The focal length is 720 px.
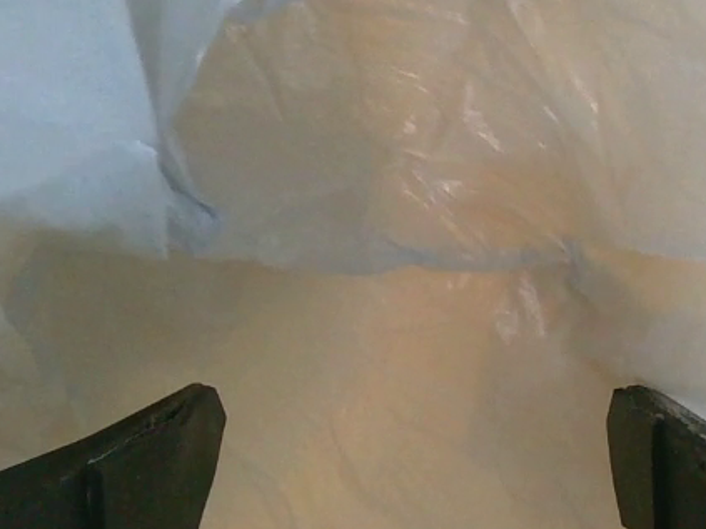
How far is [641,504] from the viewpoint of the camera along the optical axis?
0.129 meters

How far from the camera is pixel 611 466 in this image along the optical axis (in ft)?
0.473

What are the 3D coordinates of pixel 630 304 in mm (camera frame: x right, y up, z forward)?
(56, -8, 138)

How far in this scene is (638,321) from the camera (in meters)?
0.138

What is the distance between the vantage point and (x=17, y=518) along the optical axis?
8.5 cm

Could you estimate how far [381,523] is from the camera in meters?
0.143

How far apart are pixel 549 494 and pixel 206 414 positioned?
0.232ft

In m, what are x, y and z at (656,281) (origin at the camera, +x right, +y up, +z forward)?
(0.061, -0.003, 0.137)

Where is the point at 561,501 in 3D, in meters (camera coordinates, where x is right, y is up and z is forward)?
(0.043, -0.049, 0.142)

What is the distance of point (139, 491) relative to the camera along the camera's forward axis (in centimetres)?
11.3

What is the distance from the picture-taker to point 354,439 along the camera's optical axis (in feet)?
0.475

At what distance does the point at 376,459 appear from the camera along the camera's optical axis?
0.144m

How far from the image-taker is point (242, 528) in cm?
14.6
